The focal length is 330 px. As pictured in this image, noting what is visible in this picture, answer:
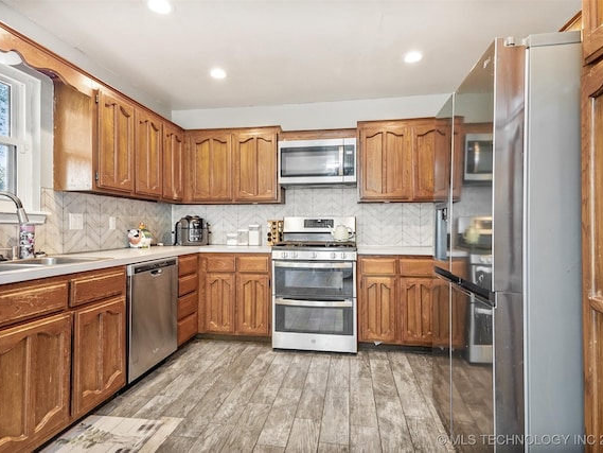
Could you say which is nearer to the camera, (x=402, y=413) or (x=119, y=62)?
(x=402, y=413)

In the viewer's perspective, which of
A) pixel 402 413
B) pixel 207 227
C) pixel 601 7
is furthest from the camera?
pixel 207 227

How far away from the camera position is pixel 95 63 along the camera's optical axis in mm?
2646

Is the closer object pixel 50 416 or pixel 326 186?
pixel 50 416

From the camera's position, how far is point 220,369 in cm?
255

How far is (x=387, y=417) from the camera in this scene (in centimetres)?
194

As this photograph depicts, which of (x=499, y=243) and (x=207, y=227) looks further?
(x=207, y=227)

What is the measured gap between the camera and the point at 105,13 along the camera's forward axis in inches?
79.1

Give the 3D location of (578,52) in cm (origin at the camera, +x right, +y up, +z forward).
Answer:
(96, 60, 118)

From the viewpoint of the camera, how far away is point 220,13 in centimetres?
203

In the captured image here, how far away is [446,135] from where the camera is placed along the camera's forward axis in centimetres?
171

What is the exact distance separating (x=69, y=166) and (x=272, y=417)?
219 centimetres

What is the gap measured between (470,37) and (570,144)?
1.62 m

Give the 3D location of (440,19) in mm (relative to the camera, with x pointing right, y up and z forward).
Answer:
(887, 1324, 2154)

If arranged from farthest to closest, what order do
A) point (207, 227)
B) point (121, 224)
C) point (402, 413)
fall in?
point (207, 227) → point (121, 224) → point (402, 413)

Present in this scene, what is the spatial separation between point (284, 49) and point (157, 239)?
233 centimetres

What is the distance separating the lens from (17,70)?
213cm

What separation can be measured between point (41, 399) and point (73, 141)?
1.68m

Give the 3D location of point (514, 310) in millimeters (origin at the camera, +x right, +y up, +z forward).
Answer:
(753, -297, 1199)

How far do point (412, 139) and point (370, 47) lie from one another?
1.04 meters

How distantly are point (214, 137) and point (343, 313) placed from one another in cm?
221

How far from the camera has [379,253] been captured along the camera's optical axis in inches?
116

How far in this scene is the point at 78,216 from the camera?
253cm
